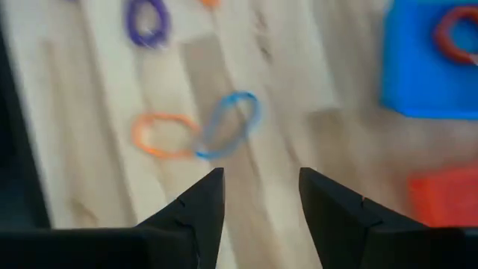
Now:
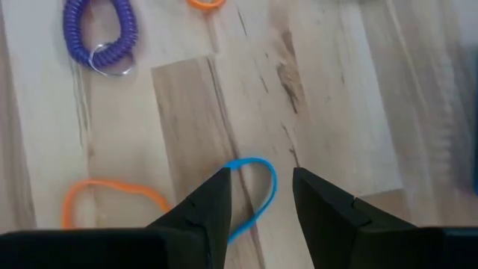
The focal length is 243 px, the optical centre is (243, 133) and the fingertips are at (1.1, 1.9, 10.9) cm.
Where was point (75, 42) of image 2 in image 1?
[130, 29]
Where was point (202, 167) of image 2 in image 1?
[213, 100]
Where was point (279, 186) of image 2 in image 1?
[262, 109]
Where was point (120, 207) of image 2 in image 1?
[166, 129]
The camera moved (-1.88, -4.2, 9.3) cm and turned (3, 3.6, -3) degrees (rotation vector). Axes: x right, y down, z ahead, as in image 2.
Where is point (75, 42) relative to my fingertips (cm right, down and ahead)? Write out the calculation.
Match in image 1: (130, 29)
Lens distortion: small
Without the rotation = (130, 29) rotated by (-3, -3.6, 3) degrees = (119, 35)
Parallax in x = 119 - 75 = 44 px
Pixels from centre = 119 - 243 = -124 px
Depth = (focal length * move right - pixels from centre * move ahead) / parallax = (243 * (-1.88) - (-124) * 9.3) / 44 = (-456.84 - (-1153.2)) / 44 = 696.36 / 44 = 15.8 cm
Right of the camera: about -11.2 cm
Down from the camera: about -6.0 cm
From the fingertips = (right, down, depth) - fingertips = (-11.2, -6.0, 15.8) - (1.1, 1.9, 10.9) = (-12.3, -7.9, 4.9) cm
Would closing now pinch that exact spot? no
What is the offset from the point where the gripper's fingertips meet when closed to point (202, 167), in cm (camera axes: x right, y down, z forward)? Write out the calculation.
Match in image 1: (213, 100)
Lens distortion: small
Without the rotation = (213, 100) rotated by (-3, -3.6, 3) degrees = (199, 111)
Parallax in y = 111 - 167 = -56 px
Pixels from centre = 111 - 133 = -22 px
Depth = (focal length * move down - pixels from centre * move ahead) / parallax = (243 * (-4.2) - (-22) * 9.3) / (-56) = (-1020.6 - (-204.6)) / (-56) = -816 / (-56) = 14.6 cm
Right of the camera = (x - centre x) * depth / focal length = (202 - 243) * 14.6 / 243 = -2.5 cm
Down from the camera = (y - centre y) * depth / focal length = (167 - 133) * 14.6 / 243 = 2.0 cm
From the fingertips = (right, down, depth) - fingertips = (-2.5, 2.0, 14.6) - (1.1, 1.9, 10.9) = (-3.6, 0.1, 3.7) cm
Would closing now pinch that exact spot? no
